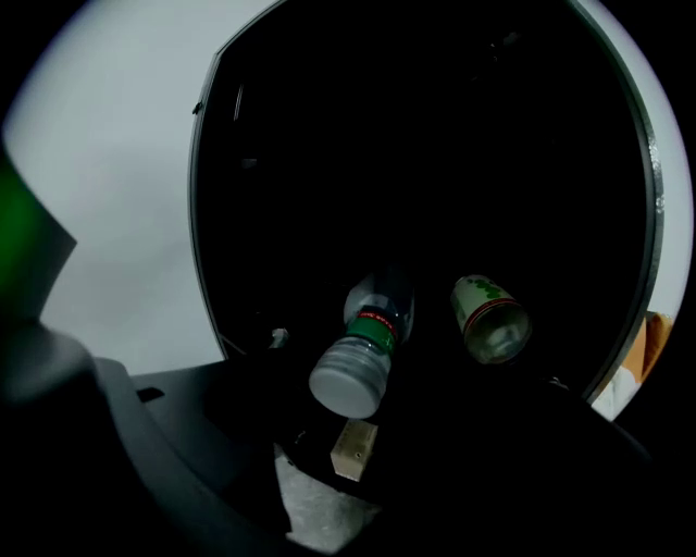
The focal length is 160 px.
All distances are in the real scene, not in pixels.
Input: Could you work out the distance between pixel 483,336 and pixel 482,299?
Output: About 0.034 m.
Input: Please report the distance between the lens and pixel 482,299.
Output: About 0.123 m.
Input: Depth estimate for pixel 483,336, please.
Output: About 0.106 m.
